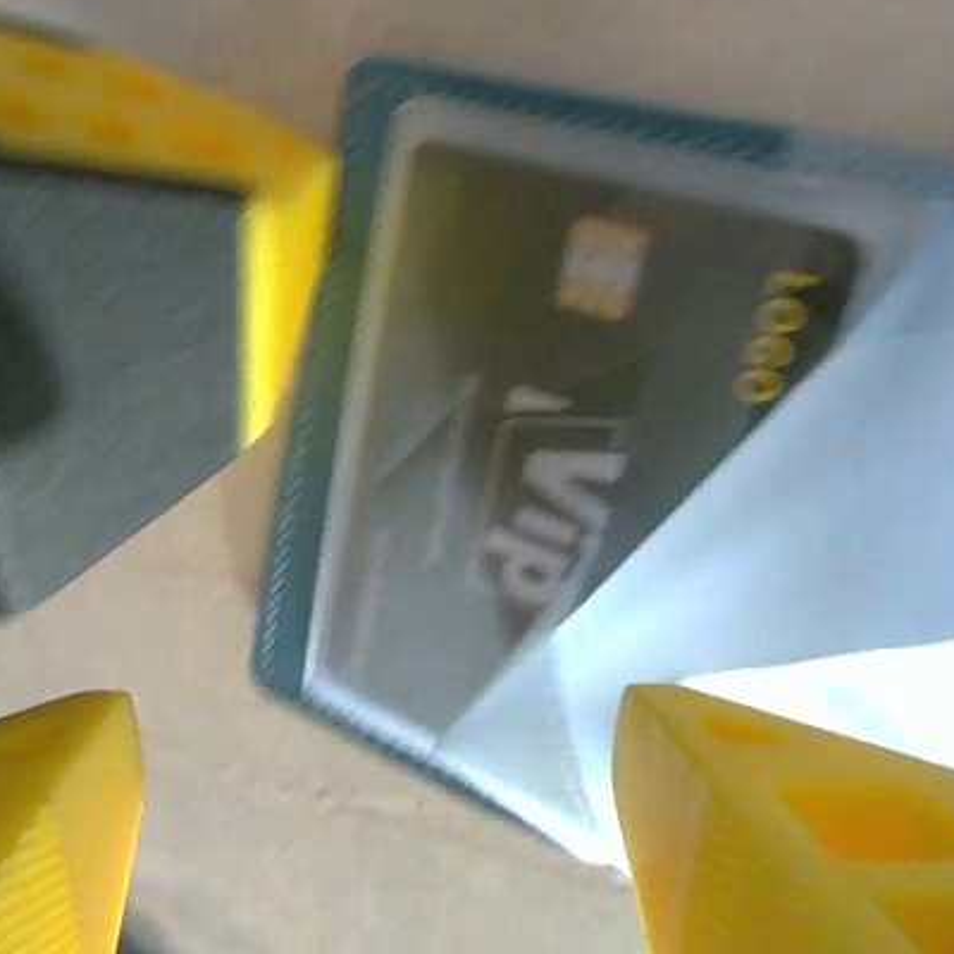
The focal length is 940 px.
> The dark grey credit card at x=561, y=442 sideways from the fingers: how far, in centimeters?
Right: 2.6 cm.
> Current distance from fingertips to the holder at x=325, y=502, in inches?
Roughly 2.4 in.
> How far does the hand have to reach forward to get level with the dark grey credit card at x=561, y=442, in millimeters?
Roughly 44 mm.
